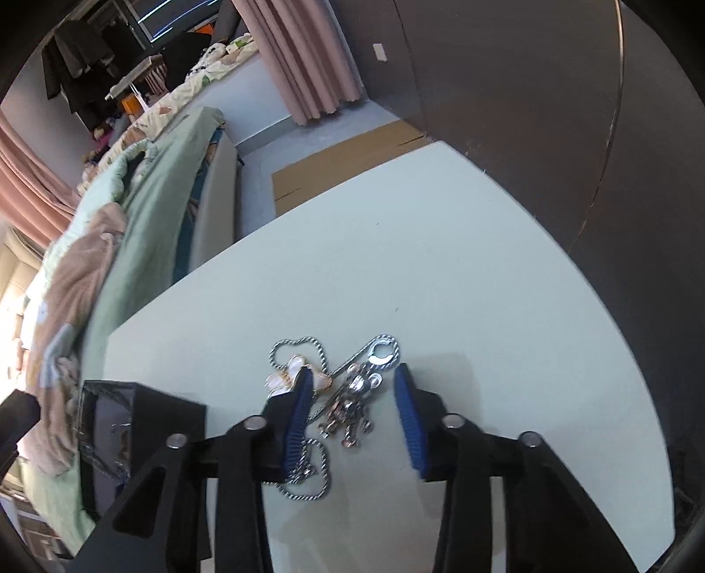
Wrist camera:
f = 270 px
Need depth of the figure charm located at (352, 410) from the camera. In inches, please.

Relative to the camera, the figure charm located at (352, 410) sits at a depth of 5.0 inches.

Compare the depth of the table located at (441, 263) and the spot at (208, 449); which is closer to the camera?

Between the table located at (441, 263) and the spot at (208, 449), the one closer to the camera is the spot at (208, 449).

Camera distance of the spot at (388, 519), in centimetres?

The distance from the camera to the spot at (388, 519) is 9.6 centimetres.

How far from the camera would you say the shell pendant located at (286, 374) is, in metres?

Seen from the camera, the shell pendant located at (286, 374) lies at a depth of 0.146 metres.

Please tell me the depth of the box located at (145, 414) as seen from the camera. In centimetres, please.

The distance from the camera to the box located at (145, 414) is 10.6 centimetres.

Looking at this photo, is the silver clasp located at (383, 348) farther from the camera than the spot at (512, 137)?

No

